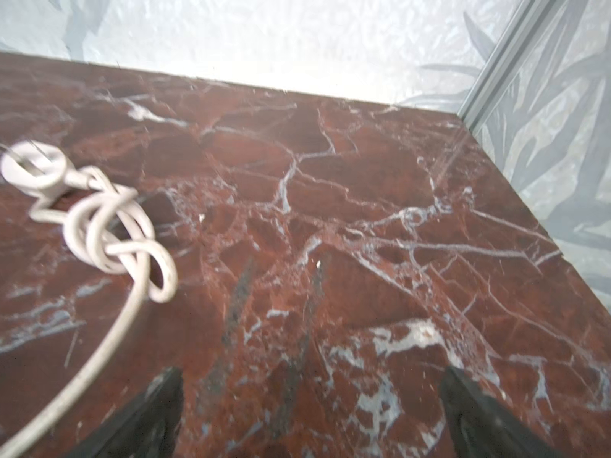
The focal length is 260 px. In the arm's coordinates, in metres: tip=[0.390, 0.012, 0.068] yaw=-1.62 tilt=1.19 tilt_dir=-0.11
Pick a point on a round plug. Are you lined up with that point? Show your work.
Round plug: at (32, 168)
Going straight down, the gripper lands at: (289, 410)
Offset right in the image ~ -0.189 m
Offset up in the image ~ 0.129 m
Image right, in the arm's axes = (cos(yaw), sin(yaw)) = (cos(-1.62), sin(-1.62)) = (-0.049, -0.999)
Image up, in the arm's axes = (-sin(yaw), cos(yaw)) = (0.999, -0.049)
Move = offset right * image right + offset up * image up = -0.189 * (-0.049, -0.999) + 0.129 * (0.999, -0.049) = (0.138, 0.182) m
New position = tip + move = (0.390, 0.012) + (0.138, 0.182) = (0.528, 0.194) m
Distance to move = sqrt(0.138**2 + 0.182**2) = 0.228 m
Lined up (within 0.02 m)? 0.228 >= 0.02, so no
